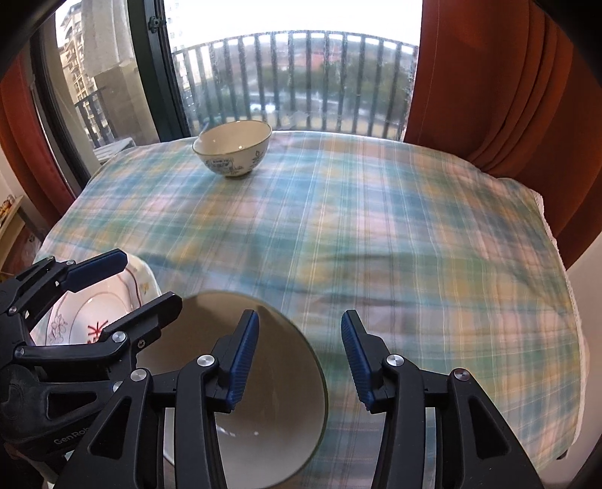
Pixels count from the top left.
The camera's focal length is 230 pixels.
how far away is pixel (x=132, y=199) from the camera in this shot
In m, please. about 0.340m
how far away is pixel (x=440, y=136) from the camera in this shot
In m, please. about 0.374m
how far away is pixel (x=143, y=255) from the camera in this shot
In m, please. about 0.266m
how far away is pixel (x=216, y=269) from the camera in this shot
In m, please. about 0.253m
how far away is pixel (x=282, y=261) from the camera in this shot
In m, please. about 0.259m
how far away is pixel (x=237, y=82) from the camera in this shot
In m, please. about 0.492m
